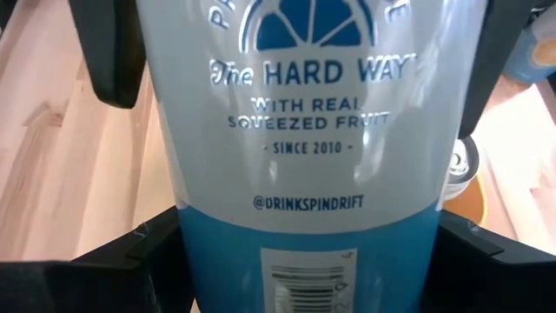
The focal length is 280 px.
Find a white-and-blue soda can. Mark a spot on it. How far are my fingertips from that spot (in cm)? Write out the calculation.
Where the fingertips would meet: at (304, 203), depth: about 10.9 cm
White-and-blue soda can: at (311, 87), depth: about 4.4 cm
Ahead = object depth - fingertip depth = 4.4 - 10.9 = -6.5 cm
Right of the fingertips: about -0.5 cm
Down from the fingertips: about -2.9 cm
Distance = sqrt(ahead^2 + right^2 + down^2) = sqrt((-6.5)^2 + (-0.5)^2 + (-2.9)^2) = 7.1 cm
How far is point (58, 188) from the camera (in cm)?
27.4
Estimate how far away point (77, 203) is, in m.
0.270
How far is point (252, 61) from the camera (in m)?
0.044
